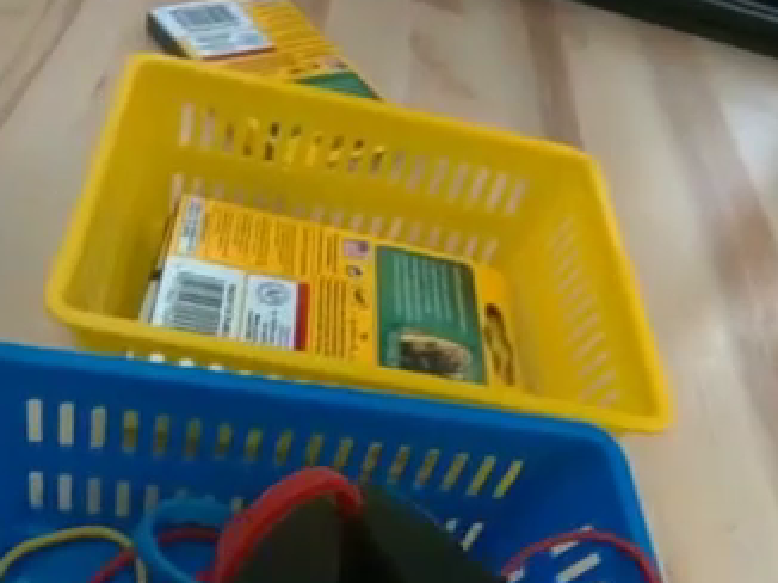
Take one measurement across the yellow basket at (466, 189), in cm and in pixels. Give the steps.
Physical span ≈ 15.1 cm
Opposite edges: (83, 196), (632, 282)
Span in the image = √((632 − 83)² + (282 − 196)²) = 556 px
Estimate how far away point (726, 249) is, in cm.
33.9
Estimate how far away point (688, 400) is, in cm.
27.8
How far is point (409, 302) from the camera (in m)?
0.240
